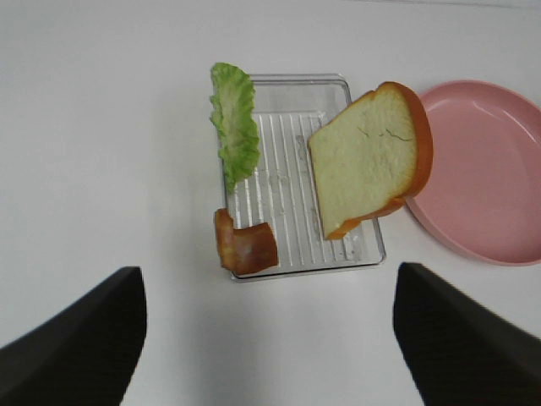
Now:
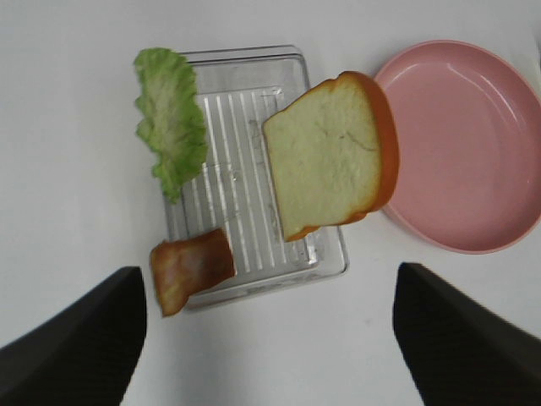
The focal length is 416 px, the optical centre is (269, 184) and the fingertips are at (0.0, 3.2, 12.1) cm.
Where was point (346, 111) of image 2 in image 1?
[386, 112]
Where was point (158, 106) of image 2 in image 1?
[224, 110]
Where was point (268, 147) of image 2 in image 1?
[312, 158]
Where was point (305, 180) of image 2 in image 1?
[346, 179]
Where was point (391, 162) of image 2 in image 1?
[426, 150]
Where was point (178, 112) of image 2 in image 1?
[238, 122]
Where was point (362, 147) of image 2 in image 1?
[400, 139]
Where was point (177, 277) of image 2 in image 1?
[232, 244]
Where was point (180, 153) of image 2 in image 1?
[237, 156]
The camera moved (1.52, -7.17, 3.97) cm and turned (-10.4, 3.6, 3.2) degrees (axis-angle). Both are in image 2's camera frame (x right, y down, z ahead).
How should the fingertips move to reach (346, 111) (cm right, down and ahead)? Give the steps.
In image 1: (386, 112)
Lens distortion: small
Without the rotation = (386, 112) rotated by (10.4, -3.6, -3.2) degrees = (357, 27)
Parallax in y = 27 - 111 = -84 px
Pixels from centre = 27 - 184 = -157 px
Depth = (focal length × move down - pixels from centre × move ahead) / parallax = (416 × (-7.17) - (-157) × 3.97) / (-84) = (-2982.72 - (-623.29)) / (-84) = -2359.43 / (-84) = 28.1 cm
Right of the camera = (x - centre x) × depth / focal length = (346 - 269) × 28.1 / 416 = 5.2 cm
Down from the camera = (y - centre y) × depth / focal length = (111 - 184) × 28.1 / 416 = -4.9 cm
From the fingertips = (right, down, depth) - fingertips = (5.2, -4.9, 28.1) - (0.0, 3.2, 12.1) = (5.2, -8.1, 16.0) cm
Would closing now pinch that exact spot? no
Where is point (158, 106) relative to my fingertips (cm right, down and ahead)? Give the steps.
In image 1: (224, 110)
Lens distortion: small
Without the rotation = (224, 110) rotated by (10.4, -3.6, -3.2) degrees = (188, 31)
Parallax in y = 31 - 106 = -75 px
Pixels from centre = 31 - 184 = -153 px
Depth = (focal length × move down - pixels from centre × move ahead) / parallax = (416 × (-7.17) - (-153) × 3.97) / (-75) = (-2982.72 - (-607.41)) / (-75) = -2375.31 / (-75) = 31.7 cm
Right of the camera = (x - centre x) × depth / focal length = (158 - 269) × 31.7 / 416 = -8.5 cm
Down from the camera = (y - centre y) × depth / focal length = (106 - 184) × 31.7 / 416 = -5.9 cm
From the fingertips = (right, down, depth) - fingertips = (-8.5, -5.9, 31.7) - (0.0, 3.2, 12.1) = (-8.5, -9.1, 19.6) cm
Would closing now pinch that exact spot? no
